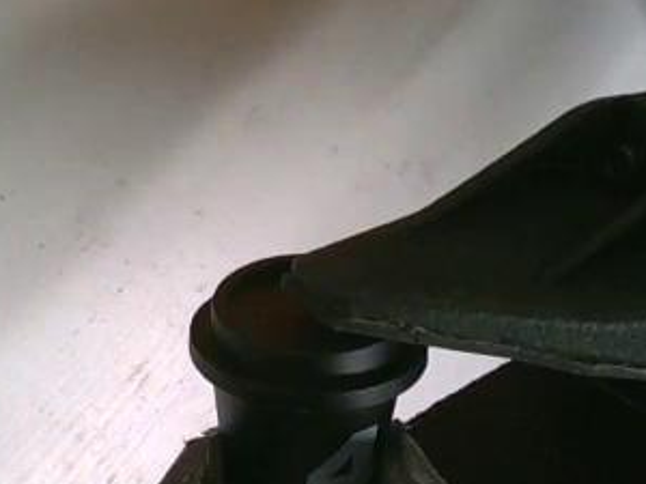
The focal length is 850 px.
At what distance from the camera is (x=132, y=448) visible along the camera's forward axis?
0.272 meters

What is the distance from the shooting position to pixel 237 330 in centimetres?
11.8

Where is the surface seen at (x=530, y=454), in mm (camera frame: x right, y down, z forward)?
(36, 37, 146)

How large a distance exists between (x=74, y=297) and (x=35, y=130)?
53mm

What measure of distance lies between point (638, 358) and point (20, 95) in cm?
19.8

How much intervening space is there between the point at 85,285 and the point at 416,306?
167 mm

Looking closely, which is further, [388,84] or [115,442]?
[388,84]

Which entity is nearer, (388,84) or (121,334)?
(121,334)

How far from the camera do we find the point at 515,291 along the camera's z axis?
129 millimetres

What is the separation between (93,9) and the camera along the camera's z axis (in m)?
0.267

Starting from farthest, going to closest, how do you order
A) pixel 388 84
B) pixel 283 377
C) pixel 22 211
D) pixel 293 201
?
pixel 388 84, pixel 293 201, pixel 22 211, pixel 283 377

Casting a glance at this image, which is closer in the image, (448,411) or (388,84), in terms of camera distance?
(448,411)

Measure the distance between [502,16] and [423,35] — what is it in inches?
1.96

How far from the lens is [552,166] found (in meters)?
0.153

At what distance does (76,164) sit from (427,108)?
15.5 centimetres

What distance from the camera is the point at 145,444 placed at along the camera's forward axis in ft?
0.903

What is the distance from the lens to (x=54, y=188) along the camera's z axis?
10.15 inches

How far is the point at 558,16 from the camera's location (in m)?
0.409

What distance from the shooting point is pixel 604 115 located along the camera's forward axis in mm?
156

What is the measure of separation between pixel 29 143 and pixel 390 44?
0.154m

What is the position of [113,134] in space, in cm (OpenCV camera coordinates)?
(-6.7, -3.4, 27.0)

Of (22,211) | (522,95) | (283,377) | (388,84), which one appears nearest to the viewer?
(283,377)

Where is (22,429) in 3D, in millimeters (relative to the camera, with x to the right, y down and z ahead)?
(-93, 58, 249)
